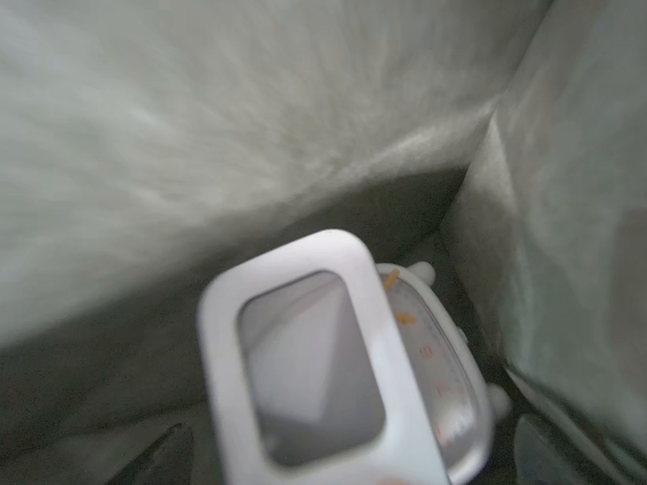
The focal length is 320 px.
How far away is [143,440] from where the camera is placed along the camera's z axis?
0.176m

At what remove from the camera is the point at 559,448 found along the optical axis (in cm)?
7.4

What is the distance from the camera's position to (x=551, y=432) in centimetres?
8.0

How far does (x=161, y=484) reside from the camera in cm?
7.6

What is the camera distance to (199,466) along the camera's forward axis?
7.27 inches

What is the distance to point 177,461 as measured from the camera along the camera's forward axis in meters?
0.082
